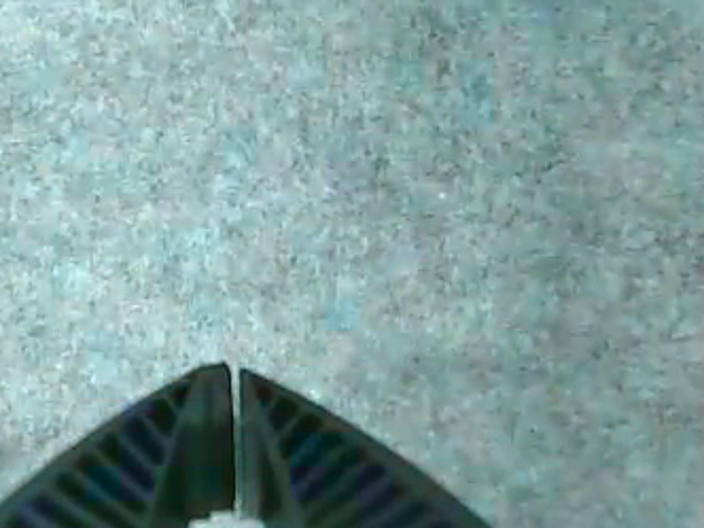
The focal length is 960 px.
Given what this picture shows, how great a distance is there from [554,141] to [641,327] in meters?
0.052

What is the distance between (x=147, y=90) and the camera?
0.710 ft

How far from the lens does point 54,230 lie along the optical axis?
222mm

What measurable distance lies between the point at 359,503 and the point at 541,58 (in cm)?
14.5

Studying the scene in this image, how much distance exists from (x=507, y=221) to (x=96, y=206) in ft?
0.320

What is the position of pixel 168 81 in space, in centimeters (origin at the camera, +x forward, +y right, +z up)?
(21.6, -4.2, 4.2)

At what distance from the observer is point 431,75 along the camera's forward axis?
22.0 centimetres

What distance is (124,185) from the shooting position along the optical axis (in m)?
0.221

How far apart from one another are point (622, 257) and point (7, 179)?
5.78 inches

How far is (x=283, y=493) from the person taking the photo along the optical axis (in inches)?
4.16

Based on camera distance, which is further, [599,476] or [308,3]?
[599,476]

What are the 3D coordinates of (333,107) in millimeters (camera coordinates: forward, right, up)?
(221, -4, 36)

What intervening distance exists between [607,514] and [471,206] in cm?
8.8

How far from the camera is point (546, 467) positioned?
0.247 meters

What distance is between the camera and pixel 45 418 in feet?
0.768

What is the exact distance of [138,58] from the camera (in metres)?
0.214

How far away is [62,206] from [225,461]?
0.117 m

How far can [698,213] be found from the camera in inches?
9.17

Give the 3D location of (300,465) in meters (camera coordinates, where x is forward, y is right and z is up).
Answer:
(0.111, -0.006, -0.023)
